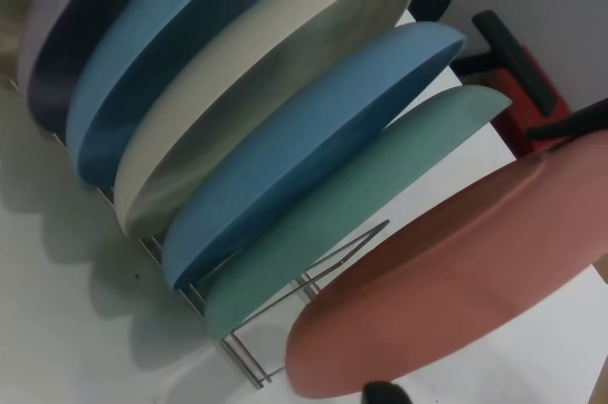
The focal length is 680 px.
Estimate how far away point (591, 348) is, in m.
0.659
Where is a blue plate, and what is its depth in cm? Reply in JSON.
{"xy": [341, 112], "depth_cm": 26.3}
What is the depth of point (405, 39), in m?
0.276
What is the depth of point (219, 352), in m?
0.411
